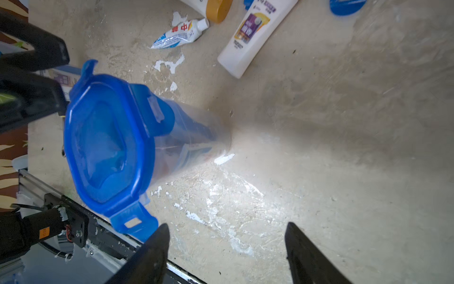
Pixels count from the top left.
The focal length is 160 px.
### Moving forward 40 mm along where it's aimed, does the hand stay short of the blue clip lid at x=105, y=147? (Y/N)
N

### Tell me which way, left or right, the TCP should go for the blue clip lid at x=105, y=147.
left

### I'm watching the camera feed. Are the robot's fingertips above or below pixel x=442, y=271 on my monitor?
above

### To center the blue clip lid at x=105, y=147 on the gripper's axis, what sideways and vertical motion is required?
left: 78 mm, up: 39 mm

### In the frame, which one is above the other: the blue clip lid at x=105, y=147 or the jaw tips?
the blue clip lid at x=105, y=147

